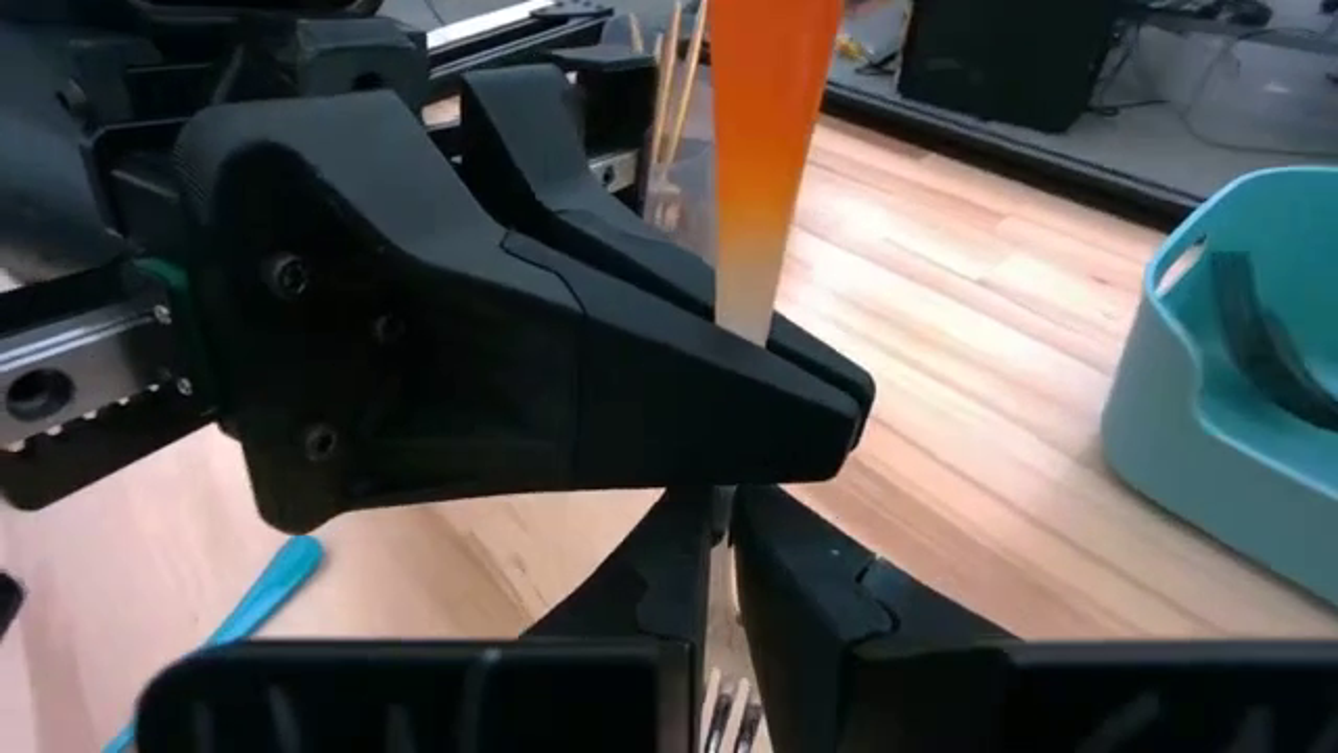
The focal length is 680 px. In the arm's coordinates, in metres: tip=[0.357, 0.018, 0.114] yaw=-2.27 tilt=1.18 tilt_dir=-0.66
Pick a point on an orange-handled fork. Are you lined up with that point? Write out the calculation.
Orange-handled fork: at (759, 145)
Where the gripper would land if lowered vertically: (729, 495)
Offset right in the image: about 0.006 m
Offset up in the image: about 0.007 m
Image right, in the arm's axes = (cos(yaw), sin(yaw)) = (cos(-2.27), sin(-2.27)) = (-0.644, -0.765)
Image up, in the arm's axes = (-sin(yaw), cos(yaw)) = (0.765, -0.644)
Move = offset right * image right + offset up * image up = 0.006 * (-0.644, -0.765) + 0.007 * (0.765, -0.644) = (0.001, -0.009) m
Target = tip + move = (0.357, 0.018) + (0.001, -0.009) = (0.358, 0.009) m
Length of the move = sqrt(0.001^2 + (-0.009)^2) = 0.009 m
Lined up (within 0.02 m)? 0.009 < 0.02, so yes
